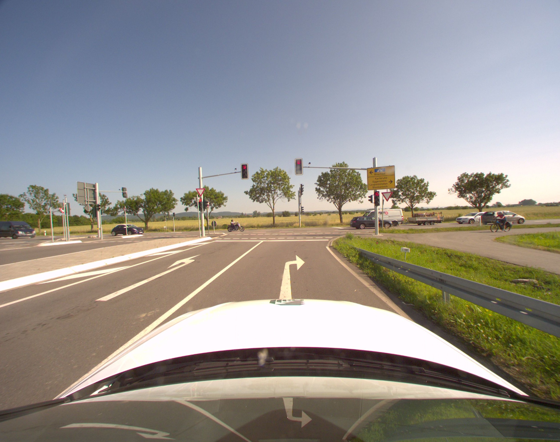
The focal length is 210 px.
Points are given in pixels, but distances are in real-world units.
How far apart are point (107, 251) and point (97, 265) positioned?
10.8ft

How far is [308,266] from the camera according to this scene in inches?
260

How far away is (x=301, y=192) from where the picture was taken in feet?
95.8

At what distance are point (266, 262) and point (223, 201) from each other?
4144cm

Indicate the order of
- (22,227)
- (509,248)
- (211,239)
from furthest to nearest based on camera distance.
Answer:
(22,227) > (211,239) > (509,248)

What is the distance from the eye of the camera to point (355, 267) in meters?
6.26

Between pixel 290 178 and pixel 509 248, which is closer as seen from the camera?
pixel 509 248

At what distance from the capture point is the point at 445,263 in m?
8.12

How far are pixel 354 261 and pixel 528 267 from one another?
18.6 ft

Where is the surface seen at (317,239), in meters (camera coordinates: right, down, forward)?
(2.27, 1.30, 14.01)

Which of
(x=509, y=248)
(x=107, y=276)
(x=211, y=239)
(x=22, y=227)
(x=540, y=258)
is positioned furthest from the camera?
(x=22, y=227)

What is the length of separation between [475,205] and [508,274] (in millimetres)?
49549

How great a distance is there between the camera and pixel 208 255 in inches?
348

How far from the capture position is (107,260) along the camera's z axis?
7.40 metres

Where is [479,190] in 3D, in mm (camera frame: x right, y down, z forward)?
(38069, -5689, 40696)

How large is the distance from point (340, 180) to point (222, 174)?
33.9m

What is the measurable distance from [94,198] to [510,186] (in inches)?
2699

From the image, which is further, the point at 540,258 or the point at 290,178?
the point at 290,178

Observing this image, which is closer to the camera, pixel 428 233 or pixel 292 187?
pixel 428 233

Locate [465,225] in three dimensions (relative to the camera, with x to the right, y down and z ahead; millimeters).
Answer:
(20954, 633, 24232)

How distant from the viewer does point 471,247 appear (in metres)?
10.6

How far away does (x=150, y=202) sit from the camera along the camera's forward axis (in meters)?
46.1

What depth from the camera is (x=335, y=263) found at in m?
6.83
